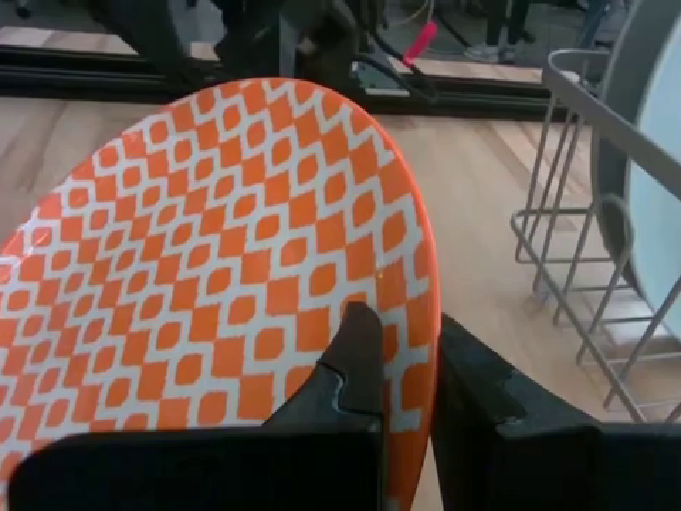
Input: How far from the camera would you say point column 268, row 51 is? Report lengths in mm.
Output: approximately 211 millimetres
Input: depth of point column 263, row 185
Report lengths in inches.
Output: approximately 6.4 inches
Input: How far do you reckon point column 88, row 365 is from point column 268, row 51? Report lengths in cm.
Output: approximately 14.7 centimetres
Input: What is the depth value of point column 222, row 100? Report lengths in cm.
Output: approximately 17.7 centimetres
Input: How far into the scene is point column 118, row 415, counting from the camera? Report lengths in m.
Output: approximately 0.151 metres
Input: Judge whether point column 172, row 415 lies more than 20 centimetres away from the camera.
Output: no
